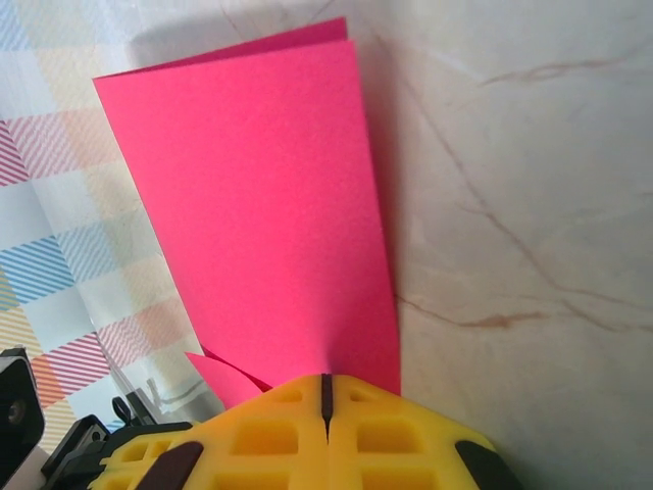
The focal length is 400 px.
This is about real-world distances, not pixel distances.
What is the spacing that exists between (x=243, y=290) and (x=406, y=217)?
5.9 centimetres

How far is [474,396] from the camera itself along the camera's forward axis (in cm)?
6.3

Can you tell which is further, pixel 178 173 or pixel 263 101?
pixel 178 173

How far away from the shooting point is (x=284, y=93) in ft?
0.210

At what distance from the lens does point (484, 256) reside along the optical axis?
53 millimetres

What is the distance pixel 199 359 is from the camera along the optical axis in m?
0.166

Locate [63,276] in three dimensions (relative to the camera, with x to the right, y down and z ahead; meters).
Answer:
(-0.406, 0.047, 0.625)

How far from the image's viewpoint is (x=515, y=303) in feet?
0.169

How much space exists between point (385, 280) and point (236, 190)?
39 mm

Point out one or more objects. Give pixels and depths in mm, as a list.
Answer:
- doubled layers (265,204): 82 mm

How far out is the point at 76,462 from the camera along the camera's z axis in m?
0.179

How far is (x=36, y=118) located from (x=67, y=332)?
45.0 centimetres

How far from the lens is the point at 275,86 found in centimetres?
6.5

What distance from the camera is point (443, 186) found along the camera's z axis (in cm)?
5.3

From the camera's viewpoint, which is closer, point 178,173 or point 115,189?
point 178,173

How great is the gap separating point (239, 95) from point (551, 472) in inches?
3.06

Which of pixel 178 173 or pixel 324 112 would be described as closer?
pixel 324 112

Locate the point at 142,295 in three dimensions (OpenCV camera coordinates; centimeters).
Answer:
(-10.6, 2.9, 23.6)
